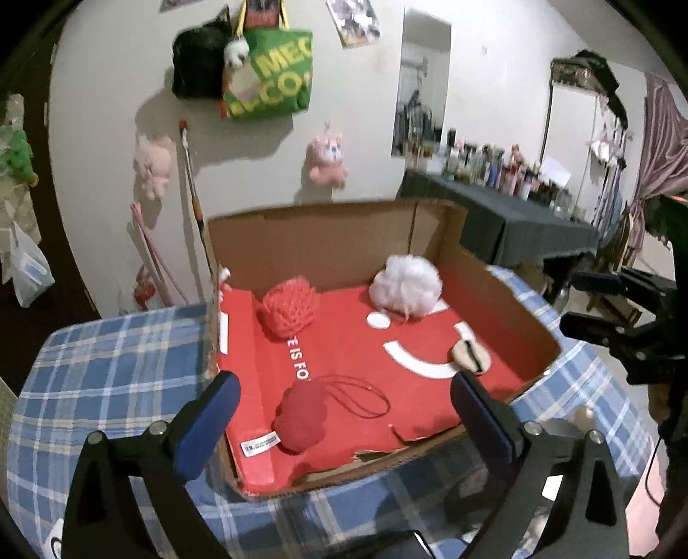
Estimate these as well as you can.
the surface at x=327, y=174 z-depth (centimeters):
104.5
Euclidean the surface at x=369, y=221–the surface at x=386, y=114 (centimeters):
102.9
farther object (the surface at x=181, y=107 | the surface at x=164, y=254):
surface at x=164, y=254
